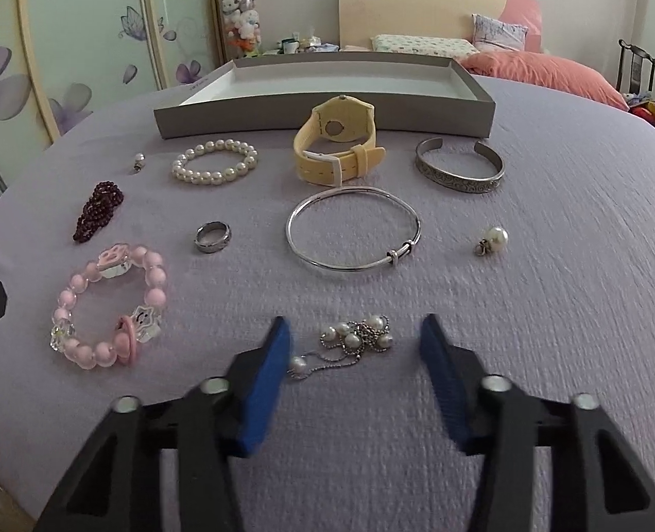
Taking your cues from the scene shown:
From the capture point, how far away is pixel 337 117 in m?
0.221

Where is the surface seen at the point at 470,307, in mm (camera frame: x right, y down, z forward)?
(64, 19, 131)

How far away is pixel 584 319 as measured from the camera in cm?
11.6

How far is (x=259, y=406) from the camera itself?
8.0 centimetres

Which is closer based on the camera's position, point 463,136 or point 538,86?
point 463,136

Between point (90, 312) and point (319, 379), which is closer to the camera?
point (319, 379)

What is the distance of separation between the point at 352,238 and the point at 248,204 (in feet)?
0.240

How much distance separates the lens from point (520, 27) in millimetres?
1428

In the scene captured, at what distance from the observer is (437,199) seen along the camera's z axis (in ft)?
0.603

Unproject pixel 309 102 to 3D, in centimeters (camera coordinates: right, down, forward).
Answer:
(-1.7, -13.5, 23.7)

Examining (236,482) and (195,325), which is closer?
(236,482)

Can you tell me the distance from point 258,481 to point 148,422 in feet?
0.154

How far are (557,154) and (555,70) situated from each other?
1111 mm

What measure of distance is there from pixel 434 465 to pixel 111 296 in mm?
177

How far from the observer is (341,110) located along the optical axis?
216 mm

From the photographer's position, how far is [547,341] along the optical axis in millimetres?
114

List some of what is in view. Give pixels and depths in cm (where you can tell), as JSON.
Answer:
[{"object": "pearl earring", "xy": [494, 240], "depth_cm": 14.7}, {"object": "lilac tablecloth", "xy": [589, 271], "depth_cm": 13.5}, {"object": "yellow watch", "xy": [337, 147]}, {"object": "thin silver bangle", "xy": [355, 232]}, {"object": "pearl bracelet", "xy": [216, 163]}, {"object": "ring", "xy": [213, 237]}]

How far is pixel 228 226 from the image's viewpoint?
0.593 feet
